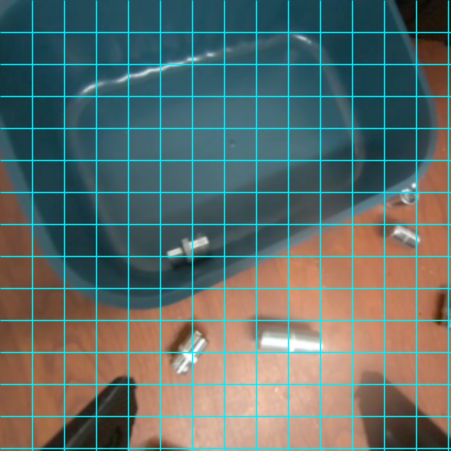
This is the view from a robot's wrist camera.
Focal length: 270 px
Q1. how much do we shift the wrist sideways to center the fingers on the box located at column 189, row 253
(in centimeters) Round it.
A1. Left 4 cm.

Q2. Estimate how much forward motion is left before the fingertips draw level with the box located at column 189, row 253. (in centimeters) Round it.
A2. Approximately 9 cm.

